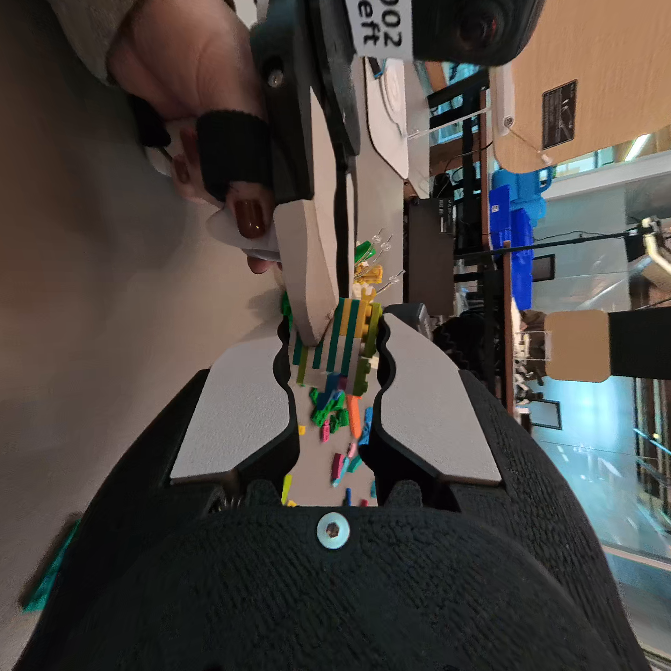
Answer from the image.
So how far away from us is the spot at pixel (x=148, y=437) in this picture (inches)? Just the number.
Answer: 2.8
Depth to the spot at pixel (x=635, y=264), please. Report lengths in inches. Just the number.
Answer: 48.3
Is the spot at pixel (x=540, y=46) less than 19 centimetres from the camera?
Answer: no
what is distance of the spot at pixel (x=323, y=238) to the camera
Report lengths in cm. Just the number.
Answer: 10.4
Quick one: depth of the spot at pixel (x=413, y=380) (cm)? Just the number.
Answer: 8.8
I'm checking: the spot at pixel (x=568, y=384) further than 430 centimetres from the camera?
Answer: no
